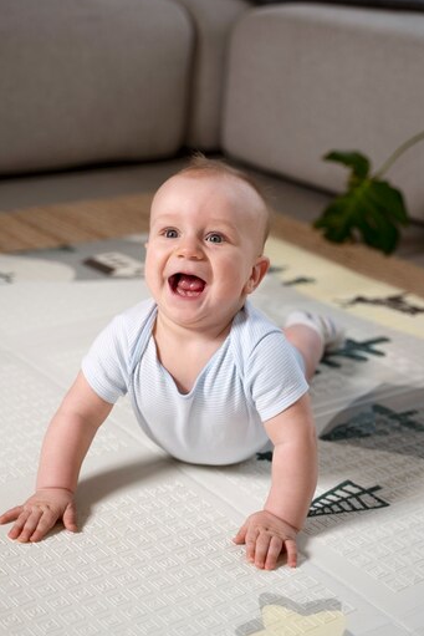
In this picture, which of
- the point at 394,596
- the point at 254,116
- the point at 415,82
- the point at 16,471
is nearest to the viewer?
the point at 394,596

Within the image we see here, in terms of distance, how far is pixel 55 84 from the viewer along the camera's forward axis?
236cm

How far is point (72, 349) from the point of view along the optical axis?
4.72ft

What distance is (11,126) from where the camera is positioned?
7.59ft

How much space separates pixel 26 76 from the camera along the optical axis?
2.30m

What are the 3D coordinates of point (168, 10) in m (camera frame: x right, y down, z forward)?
(-0.11, -0.78, 2.54)

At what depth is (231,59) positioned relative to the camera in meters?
2.58

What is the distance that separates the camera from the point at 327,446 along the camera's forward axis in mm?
1220

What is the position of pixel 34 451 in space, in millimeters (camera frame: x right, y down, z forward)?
(-204, 153, 1159)

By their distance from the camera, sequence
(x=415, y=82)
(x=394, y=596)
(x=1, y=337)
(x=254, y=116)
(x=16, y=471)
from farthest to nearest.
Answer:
1. (x=254, y=116)
2. (x=415, y=82)
3. (x=1, y=337)
4. (x=16, y=471)
5. (x=394, y=596)

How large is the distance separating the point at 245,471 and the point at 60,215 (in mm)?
1113

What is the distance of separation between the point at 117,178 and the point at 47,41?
370mm

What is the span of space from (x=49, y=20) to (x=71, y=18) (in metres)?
0.06

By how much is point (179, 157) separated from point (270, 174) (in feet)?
0.89

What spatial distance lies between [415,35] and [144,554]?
1.50 meters

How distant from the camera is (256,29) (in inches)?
98.6

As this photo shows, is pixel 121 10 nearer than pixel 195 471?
No

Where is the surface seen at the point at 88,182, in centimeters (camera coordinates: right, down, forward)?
(-30, -33, 244)

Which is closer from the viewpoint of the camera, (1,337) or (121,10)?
(1,337)

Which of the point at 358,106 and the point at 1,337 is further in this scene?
the point at 358,106

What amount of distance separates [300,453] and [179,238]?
0.25 metres

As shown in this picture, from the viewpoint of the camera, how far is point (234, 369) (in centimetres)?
105

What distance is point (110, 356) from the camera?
3.50ft
